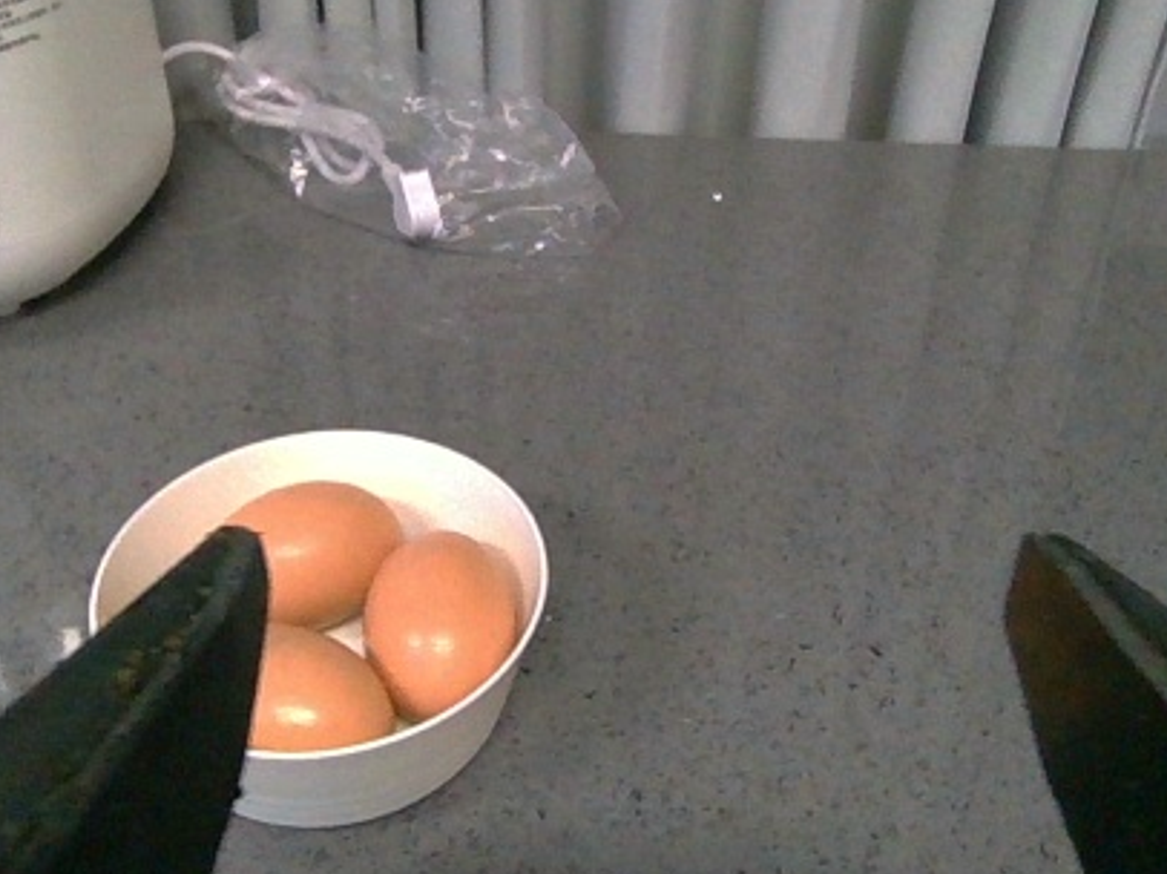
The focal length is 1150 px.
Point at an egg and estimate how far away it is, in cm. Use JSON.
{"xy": [329, 530], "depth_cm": 32.6}
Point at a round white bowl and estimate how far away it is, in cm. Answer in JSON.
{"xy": [438, 487], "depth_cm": 34.9}
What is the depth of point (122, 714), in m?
0.07
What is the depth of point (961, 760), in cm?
31.0
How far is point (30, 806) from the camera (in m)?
0.07
